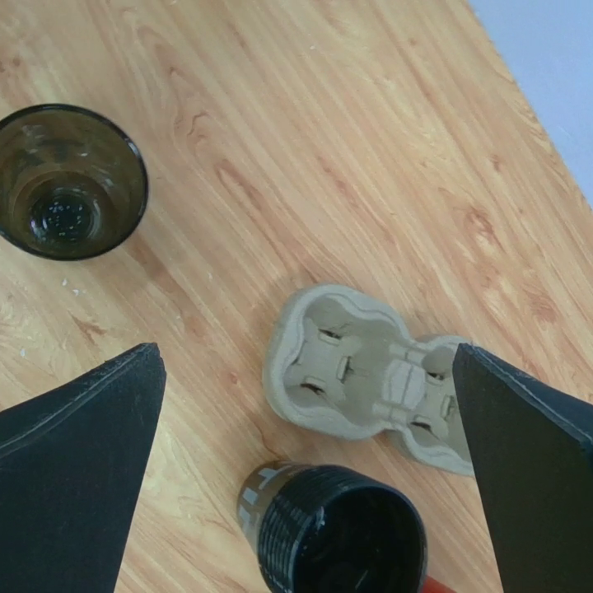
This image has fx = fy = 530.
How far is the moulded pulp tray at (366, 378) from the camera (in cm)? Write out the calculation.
Actual span ≈ 9.4 cm
Edges: (363, 438), (400, 317)
Apparent span = √((400 - 363)² + (438 - 317)²) = 127 px
Distance from the camera = focal length · actual span / apparent span = 530 · 9.4 / 127 = 39.2 cm
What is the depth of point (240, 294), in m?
0.425
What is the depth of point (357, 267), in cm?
47.2
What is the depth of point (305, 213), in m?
0.457
